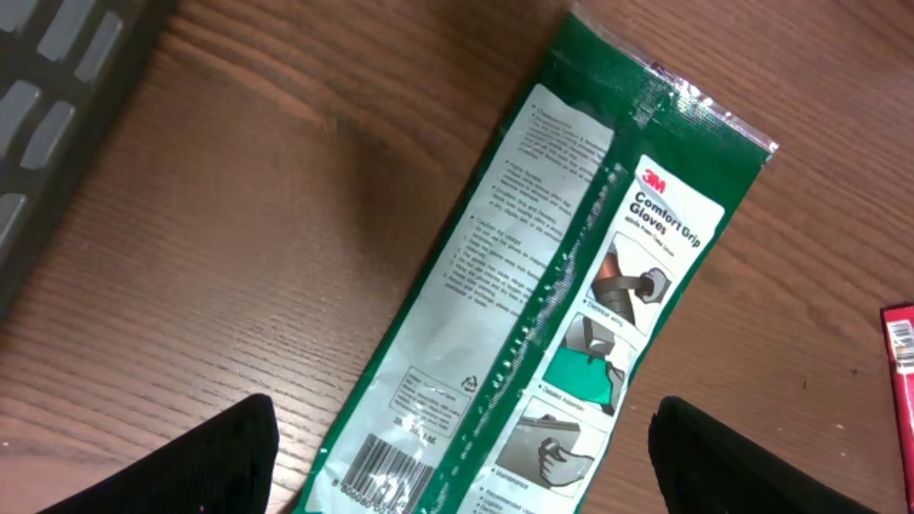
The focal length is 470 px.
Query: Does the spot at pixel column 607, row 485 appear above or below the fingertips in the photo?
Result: below
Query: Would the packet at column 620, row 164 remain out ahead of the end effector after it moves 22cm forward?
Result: no
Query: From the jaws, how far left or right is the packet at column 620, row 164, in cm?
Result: right 8.4cm
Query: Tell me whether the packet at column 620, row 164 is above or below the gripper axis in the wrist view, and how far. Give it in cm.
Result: up 0.9cm
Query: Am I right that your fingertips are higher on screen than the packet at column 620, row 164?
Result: no
